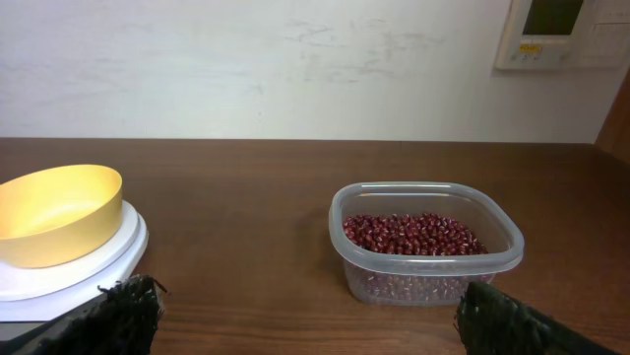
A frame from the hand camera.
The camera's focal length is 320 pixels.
1. Give the lateral move that would center the gripper on the white scale at (44, 291).
[A] 225 mm to the left
[B] 225 mm to the right
A
2. How far apart are the fingertips and the pale-yellow bowl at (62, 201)?
[A] 679 mm
[B] 196 mm
[C] 1266 mm
[D] 365 mm
D
3. How far away does the white scale at (44, 291) sit from the point where this was shot?
[A] 558 mm
[B] 265 mm
B
